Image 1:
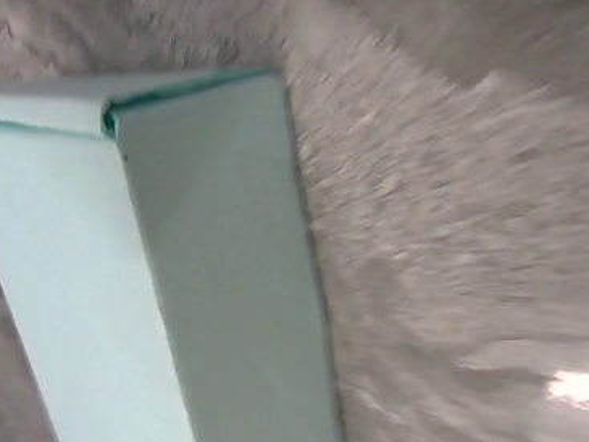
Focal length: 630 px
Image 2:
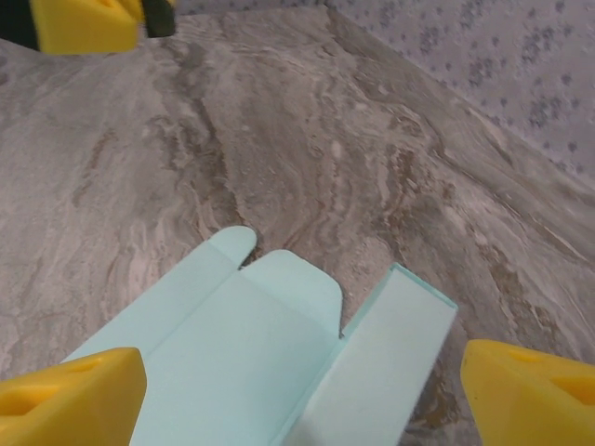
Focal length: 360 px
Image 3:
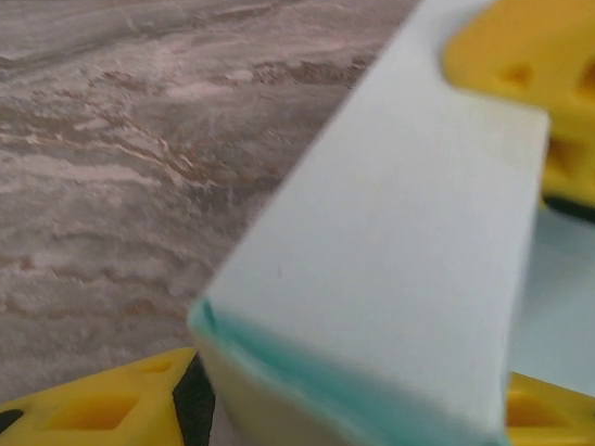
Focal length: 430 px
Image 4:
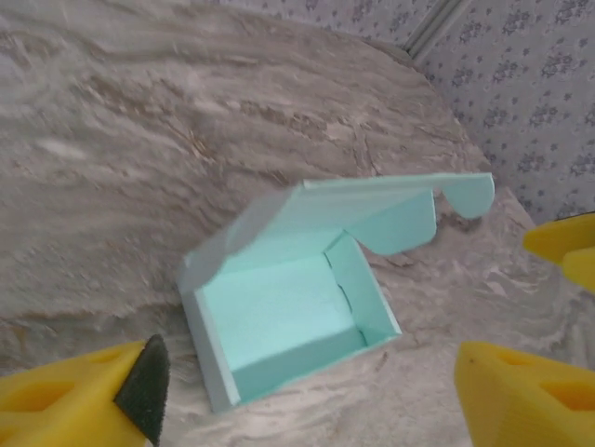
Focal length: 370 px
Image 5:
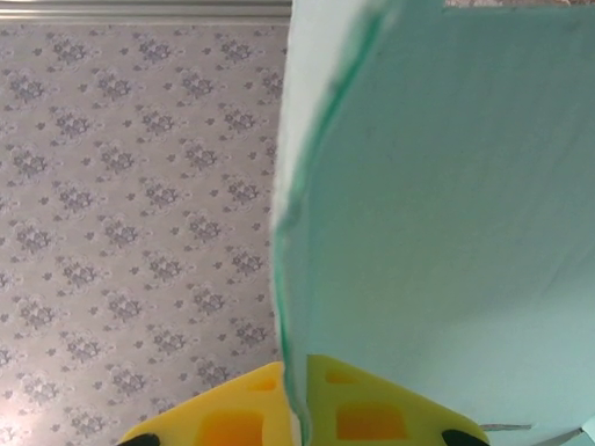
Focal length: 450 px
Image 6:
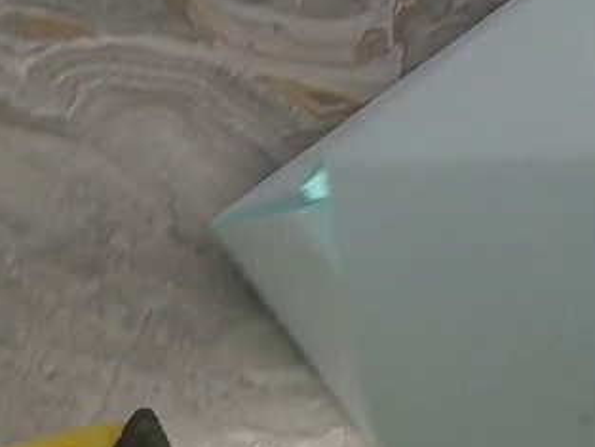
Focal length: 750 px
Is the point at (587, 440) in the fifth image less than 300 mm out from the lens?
yes
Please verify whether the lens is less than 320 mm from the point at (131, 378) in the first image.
yes
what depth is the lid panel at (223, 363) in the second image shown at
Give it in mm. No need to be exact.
255 mm
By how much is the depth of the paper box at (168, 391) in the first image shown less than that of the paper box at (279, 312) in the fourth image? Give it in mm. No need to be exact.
168 mm
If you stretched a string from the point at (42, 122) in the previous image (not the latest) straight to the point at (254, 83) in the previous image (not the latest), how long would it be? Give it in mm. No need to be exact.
334 mm
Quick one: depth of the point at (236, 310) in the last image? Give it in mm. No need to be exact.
147 mm
